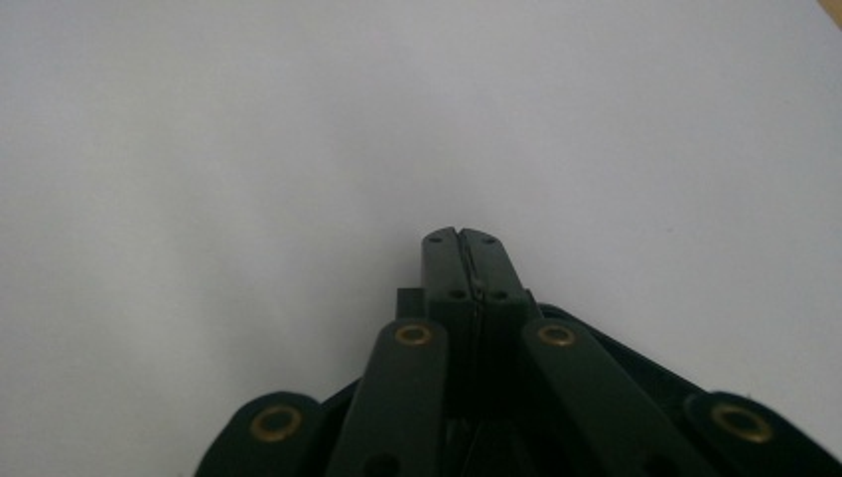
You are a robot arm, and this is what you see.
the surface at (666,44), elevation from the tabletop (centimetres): 0
